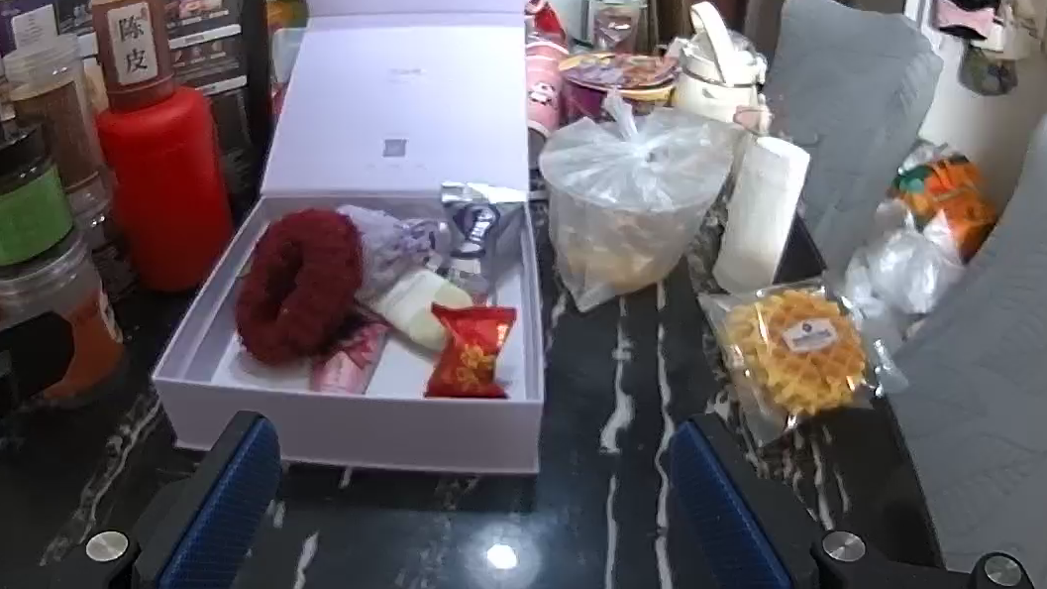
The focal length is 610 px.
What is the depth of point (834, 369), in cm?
33.0
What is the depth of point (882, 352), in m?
0.345
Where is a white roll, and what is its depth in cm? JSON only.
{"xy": [762, 214], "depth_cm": 42.9}
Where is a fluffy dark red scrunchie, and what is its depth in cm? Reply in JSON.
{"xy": [295, 285], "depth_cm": 38.1}
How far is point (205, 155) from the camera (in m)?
0.442
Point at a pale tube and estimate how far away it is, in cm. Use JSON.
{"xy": [413, 314], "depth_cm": 41.7}
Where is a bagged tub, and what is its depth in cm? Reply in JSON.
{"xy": [627, 209], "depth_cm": 42.1}
